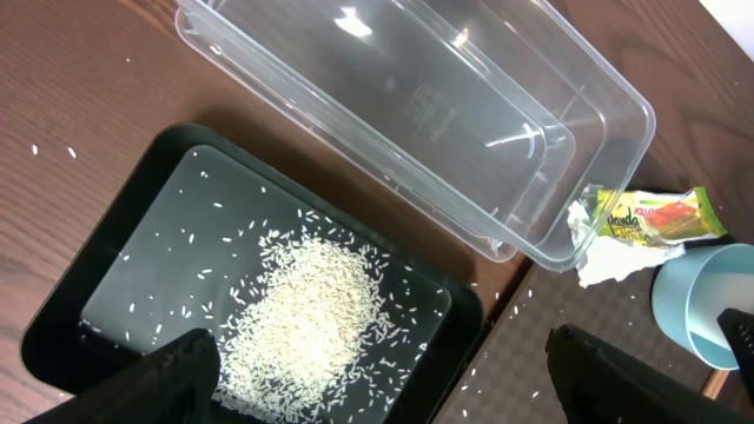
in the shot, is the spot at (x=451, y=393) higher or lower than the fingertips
Lower
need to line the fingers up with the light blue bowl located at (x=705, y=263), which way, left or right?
Right
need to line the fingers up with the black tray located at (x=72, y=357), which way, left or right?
Left
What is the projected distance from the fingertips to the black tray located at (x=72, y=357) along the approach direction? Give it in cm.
12 cm
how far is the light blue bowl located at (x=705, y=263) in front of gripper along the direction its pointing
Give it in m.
0.22 m
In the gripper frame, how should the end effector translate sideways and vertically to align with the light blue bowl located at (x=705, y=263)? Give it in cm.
Right by 30 cm, then down by 12 cm
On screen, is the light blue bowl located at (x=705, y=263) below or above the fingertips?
Above
